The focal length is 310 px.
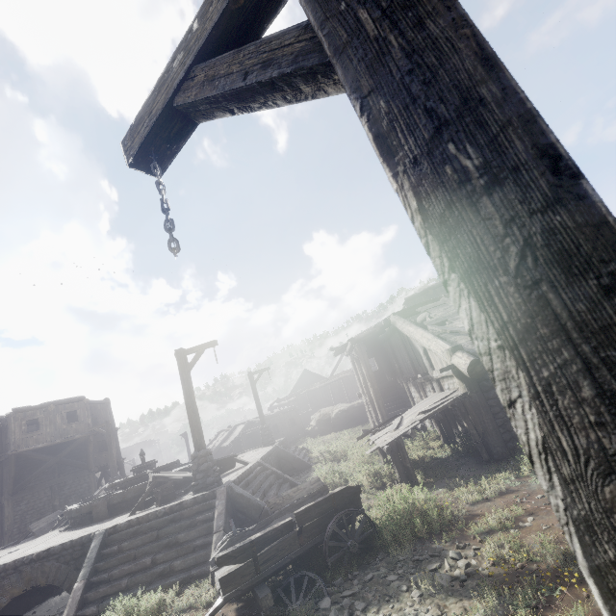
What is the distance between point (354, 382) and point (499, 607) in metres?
34.2

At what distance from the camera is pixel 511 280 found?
576mm

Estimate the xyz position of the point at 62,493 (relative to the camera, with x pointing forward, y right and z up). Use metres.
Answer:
(23.75, -18.96, -14.29)

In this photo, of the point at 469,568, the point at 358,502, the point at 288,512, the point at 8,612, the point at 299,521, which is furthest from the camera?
the point at 8,612

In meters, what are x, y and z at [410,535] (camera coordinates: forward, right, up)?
(5.79, 1.93, -4.28)

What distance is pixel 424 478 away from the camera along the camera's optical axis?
894 centimetres

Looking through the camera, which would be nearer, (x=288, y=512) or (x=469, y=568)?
(x=469, y=568)

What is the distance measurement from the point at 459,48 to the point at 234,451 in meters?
33.1

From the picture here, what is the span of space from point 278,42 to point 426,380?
13.3 metres

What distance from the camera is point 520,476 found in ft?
23.0

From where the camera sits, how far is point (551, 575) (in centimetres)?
399

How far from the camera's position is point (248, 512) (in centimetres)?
880

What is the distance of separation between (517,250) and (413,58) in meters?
0.51

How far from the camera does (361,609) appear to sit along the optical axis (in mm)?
4492

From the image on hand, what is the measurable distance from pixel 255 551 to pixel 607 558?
6.41 m

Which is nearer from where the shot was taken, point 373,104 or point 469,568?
point 373,104

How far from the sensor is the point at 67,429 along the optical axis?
2408cm

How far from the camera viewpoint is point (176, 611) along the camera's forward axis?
6.30m

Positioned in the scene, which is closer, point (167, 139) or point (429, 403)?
point (167, 139)

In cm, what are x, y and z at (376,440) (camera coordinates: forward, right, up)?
(1011, 226, -434)

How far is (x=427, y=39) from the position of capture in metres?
0.69

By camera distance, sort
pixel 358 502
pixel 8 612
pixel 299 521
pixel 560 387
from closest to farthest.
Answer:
pixel 560 387, pixel 299 521, pixel 358 502, pixel 8 612

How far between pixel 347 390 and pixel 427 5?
39.3m
